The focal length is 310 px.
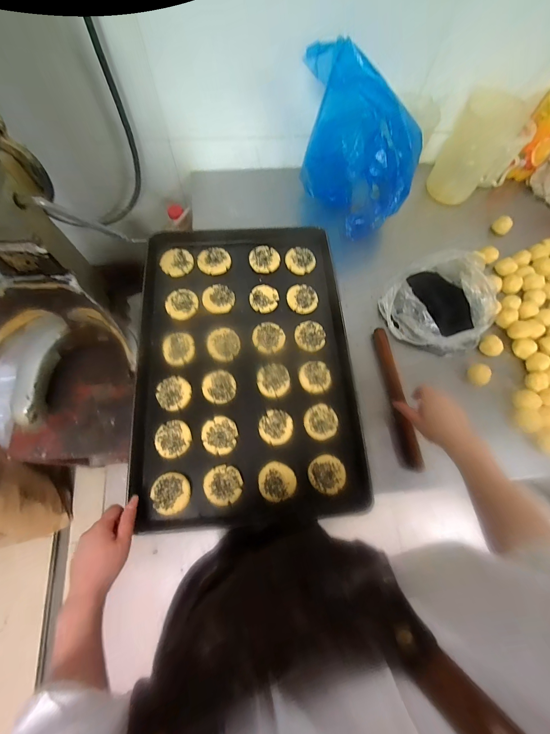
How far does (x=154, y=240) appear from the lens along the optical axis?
668 mm

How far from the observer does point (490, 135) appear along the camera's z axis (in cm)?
65.2

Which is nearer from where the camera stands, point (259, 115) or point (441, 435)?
point (441, 435)

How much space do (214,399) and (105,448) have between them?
1.747 ft

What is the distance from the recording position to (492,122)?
25.06 inches

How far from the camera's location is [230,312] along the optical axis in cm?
65.8

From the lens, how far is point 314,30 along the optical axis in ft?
2.057

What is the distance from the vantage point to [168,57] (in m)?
0.647

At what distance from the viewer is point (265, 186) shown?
0.798 metres

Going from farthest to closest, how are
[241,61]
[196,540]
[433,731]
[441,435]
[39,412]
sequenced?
[196,540], [39,412], [241,61], [441,435], [433,731]

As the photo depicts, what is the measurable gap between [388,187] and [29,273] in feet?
2.639

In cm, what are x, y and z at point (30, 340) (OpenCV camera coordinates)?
(-65.6, -7.2, 83.3)

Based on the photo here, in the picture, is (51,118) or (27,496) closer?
(51,118)

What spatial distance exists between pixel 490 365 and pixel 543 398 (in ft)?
0.399

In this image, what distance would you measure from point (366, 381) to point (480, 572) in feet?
1.388

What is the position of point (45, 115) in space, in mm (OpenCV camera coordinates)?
(-573, -625, 774)

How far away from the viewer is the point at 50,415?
2.927ft

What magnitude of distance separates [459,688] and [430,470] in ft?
1.302

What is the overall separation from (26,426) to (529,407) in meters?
1.219

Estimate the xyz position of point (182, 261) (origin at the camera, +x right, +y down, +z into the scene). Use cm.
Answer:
(-20.1, -23.1, 68.0)

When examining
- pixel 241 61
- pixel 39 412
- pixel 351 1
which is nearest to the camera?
pixel 351 1

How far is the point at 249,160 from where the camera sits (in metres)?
0.822

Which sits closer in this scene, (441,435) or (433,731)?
(433,731)
